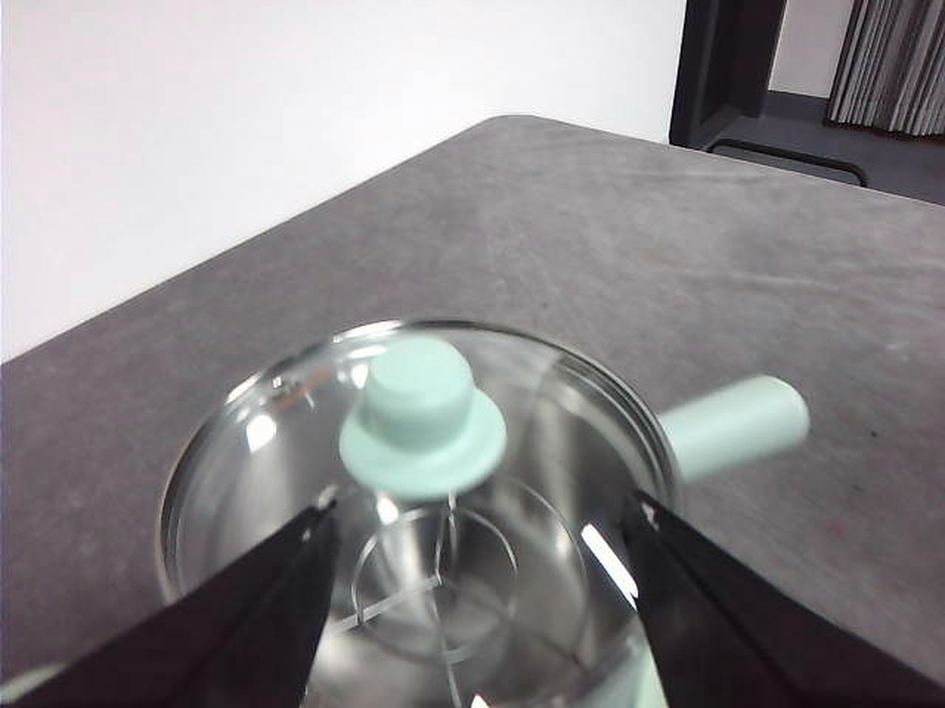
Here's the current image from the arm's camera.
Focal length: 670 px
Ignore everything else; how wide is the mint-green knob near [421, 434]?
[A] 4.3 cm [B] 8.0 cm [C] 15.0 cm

[A] 4.3 cm

